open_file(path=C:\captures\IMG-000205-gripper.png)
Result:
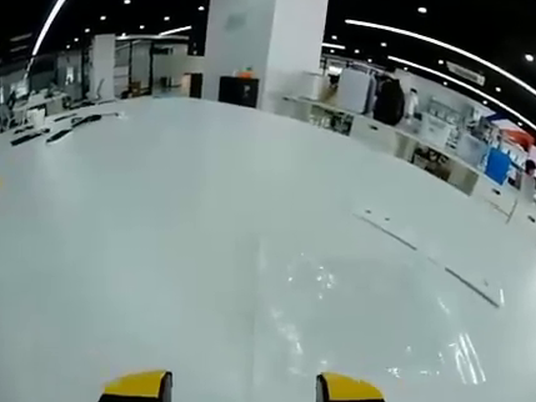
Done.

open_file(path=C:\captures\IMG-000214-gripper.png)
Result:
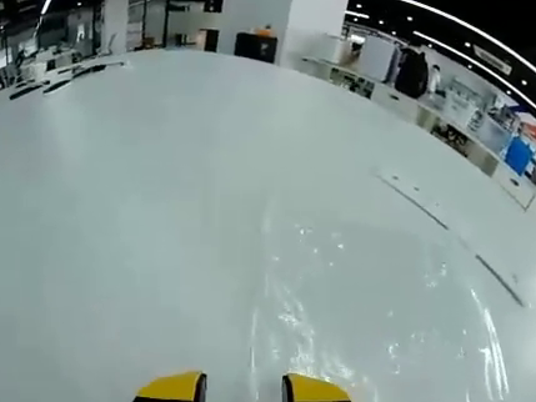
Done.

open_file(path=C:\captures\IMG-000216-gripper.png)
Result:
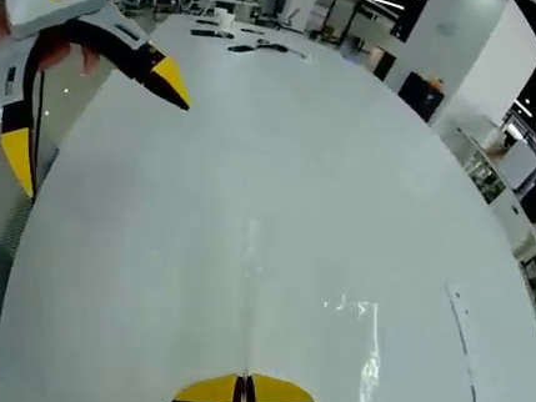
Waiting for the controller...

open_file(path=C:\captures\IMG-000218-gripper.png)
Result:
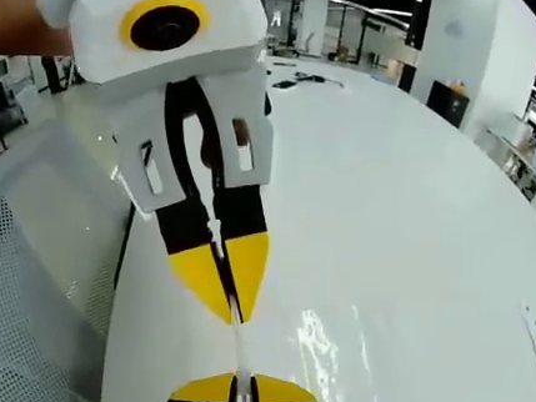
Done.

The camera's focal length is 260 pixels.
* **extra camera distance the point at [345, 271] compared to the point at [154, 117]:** 163 mm
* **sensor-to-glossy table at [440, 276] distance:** 296 mm
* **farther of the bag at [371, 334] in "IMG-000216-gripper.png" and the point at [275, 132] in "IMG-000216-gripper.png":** the point at [275, 132] in "IMG-000216-gripper.png"
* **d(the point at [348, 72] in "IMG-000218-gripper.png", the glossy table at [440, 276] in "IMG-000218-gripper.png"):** 1411 mm
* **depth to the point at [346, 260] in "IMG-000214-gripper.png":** 214 mm
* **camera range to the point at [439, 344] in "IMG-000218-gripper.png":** 217 mm
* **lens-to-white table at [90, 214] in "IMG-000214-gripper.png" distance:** 192 mm
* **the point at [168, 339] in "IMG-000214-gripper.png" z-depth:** 128 mm
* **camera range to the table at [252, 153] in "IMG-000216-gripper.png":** 384 mm
